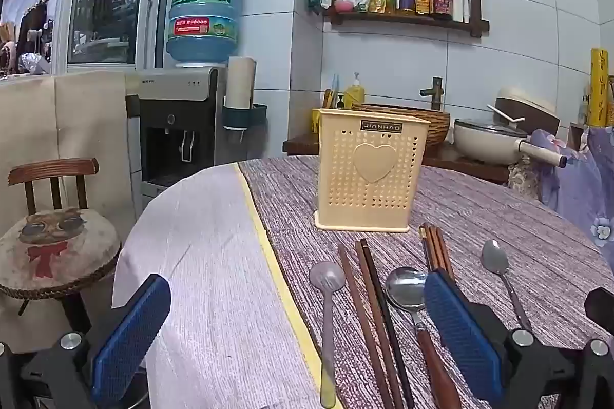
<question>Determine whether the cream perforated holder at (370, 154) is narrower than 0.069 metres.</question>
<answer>No</answer>
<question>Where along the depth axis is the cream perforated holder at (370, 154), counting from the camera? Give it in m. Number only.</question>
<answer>0.383</answer>
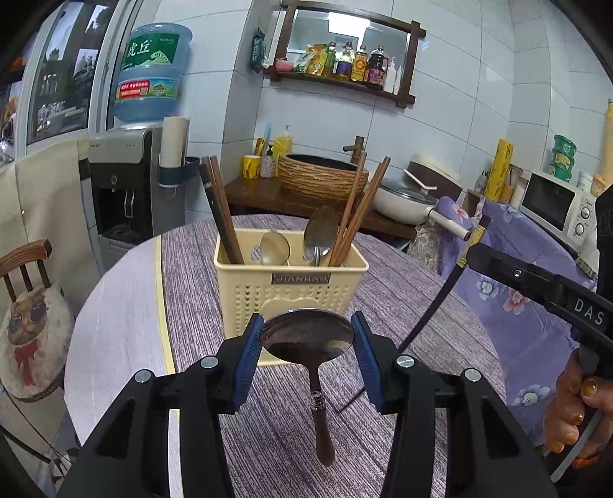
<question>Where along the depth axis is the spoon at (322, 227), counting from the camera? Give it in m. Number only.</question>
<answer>0.252</answer>
